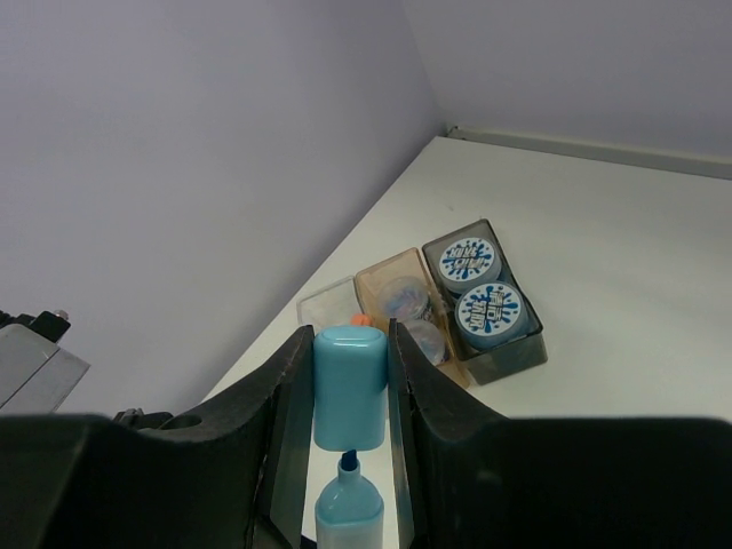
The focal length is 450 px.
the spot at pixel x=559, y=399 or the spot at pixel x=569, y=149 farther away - The spot at pixel x=569, y=149.
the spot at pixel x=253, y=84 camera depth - 21.7 in.
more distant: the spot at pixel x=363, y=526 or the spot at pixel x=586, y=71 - The spot at pixel x=586, y=71.
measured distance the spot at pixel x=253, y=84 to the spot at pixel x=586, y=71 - 15.9 in.
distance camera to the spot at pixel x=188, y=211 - 21.6 in.
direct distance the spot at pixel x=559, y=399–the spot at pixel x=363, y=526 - 12.4 in.
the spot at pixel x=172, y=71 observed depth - 19.2 in.
